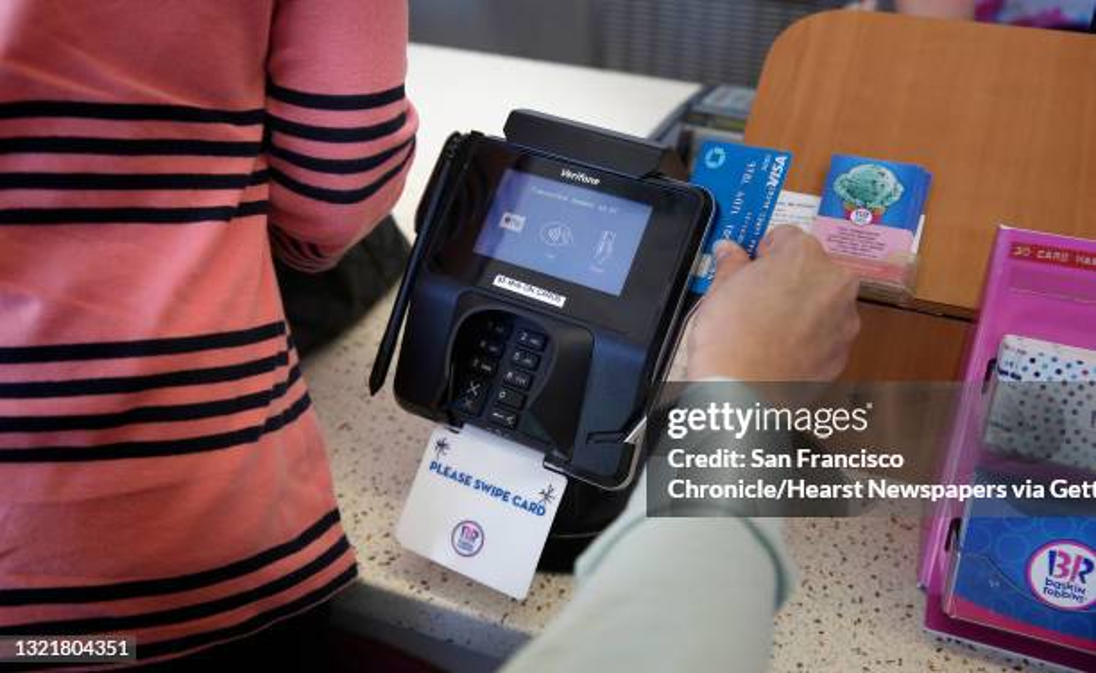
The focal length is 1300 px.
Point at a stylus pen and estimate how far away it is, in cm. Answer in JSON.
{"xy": [416, 256], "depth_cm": 73.3}
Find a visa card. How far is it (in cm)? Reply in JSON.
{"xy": [736, 195], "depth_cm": 70.3}
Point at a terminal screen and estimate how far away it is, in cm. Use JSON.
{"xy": [563, 230], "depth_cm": 70.9}
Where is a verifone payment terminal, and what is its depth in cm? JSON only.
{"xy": [547, 290], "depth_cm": 70.3}
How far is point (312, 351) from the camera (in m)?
0.916
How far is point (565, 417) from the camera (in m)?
0.697
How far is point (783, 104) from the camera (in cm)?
80.9
